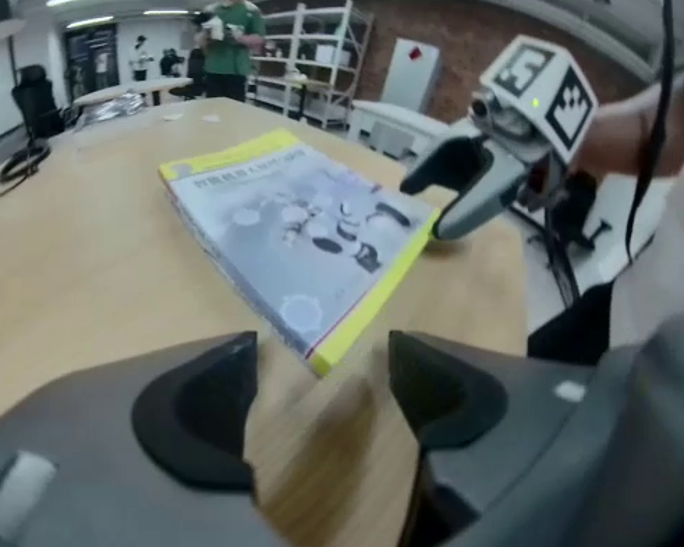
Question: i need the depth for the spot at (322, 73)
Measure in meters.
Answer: around 2.615 meters

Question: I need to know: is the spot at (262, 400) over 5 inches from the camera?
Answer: no

